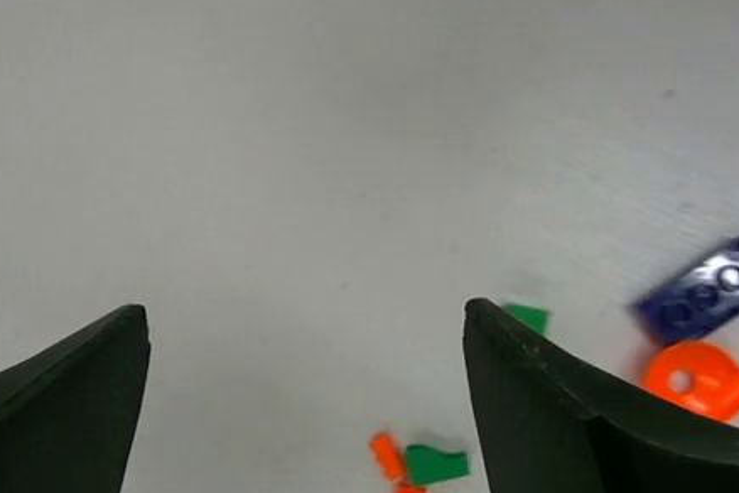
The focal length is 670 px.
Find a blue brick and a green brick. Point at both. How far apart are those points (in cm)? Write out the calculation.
Blue brick: pixel (733, 279), depth ~ 33.0 cm
Green brick: pixel (429, 465), depth ~ 35.1 cm
Gap across the image ~ 17.9 cm
Depth gap = 35.1 - 33.0 = 2.1 cm
Distance = sqrt(gap across the image**2 + depth gap**2) = sqrt(17.9**2 + 2.1**2) = 18.0 cm
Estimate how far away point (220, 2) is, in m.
0.417
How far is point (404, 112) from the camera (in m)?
0.385
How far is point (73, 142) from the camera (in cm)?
43.3
